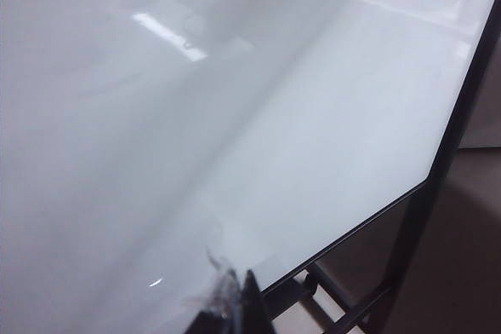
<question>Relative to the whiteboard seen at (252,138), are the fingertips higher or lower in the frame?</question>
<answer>Lower.</answer>
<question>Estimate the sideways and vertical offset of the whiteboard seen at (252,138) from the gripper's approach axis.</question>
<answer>1.5 centimetres left; 10.0 centimetres down.</answer>
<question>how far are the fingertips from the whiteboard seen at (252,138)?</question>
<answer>26.4 centimetres.</answer>
